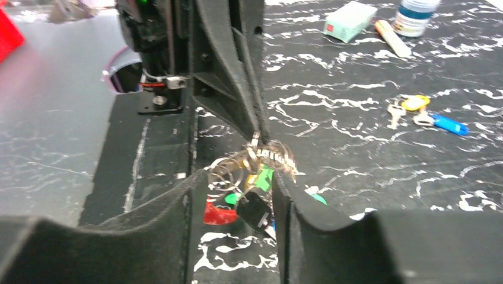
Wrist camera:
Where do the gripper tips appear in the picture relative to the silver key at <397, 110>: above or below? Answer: below
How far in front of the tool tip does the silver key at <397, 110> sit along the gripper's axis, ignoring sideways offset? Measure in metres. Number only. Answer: 0.205
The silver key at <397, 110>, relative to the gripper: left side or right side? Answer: right
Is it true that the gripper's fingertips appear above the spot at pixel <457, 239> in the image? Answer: yes
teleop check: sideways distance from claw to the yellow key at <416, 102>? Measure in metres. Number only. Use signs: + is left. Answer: -0.268
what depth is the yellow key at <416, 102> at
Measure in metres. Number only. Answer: 0.398
